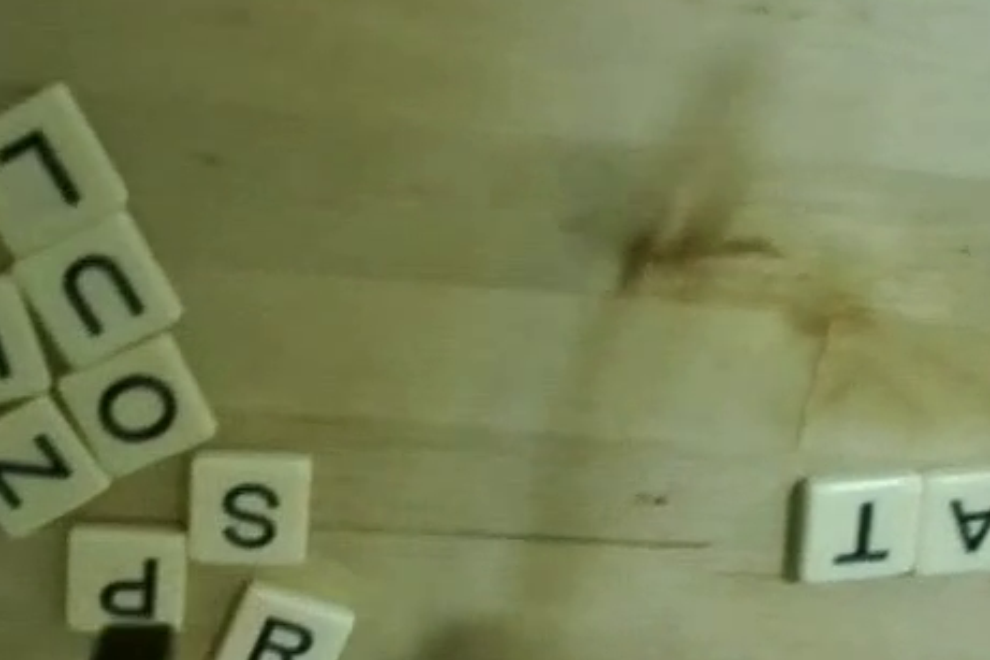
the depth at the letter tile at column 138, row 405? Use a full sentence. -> The depth at the letter tile at column 138, row 405 is 23.6 centimeters.
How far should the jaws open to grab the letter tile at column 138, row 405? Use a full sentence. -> The true width of the letter tile at column 138, row 405 is 2.0 centimeters.
